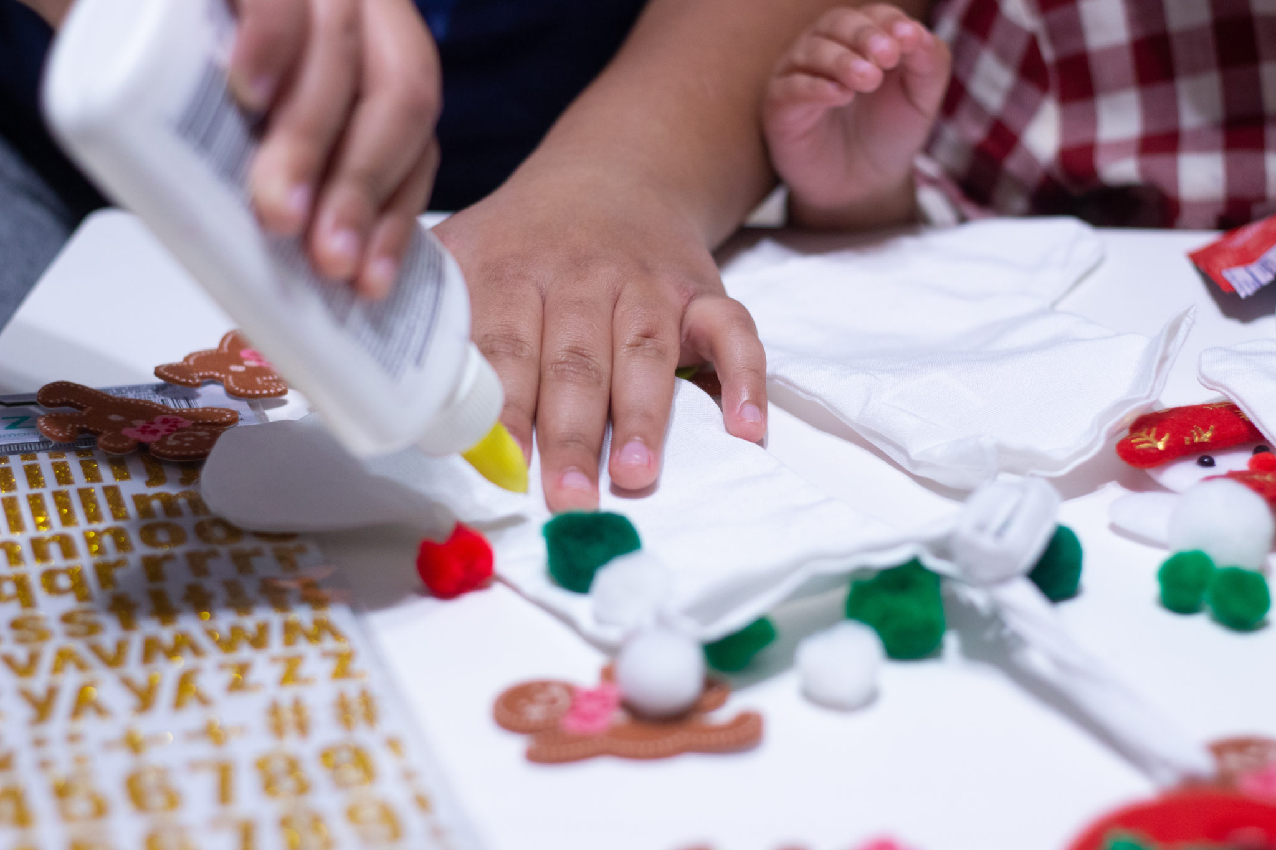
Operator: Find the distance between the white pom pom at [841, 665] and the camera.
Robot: 28.2 cm
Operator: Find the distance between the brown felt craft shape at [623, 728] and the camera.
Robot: 28.0 cm
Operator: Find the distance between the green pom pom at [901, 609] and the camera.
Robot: 29.1 cm
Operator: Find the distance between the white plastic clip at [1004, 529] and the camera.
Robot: 29.2 cm
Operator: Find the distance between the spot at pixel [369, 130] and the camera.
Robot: 27.5 cm
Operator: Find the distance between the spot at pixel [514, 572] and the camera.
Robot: 32.0 cm
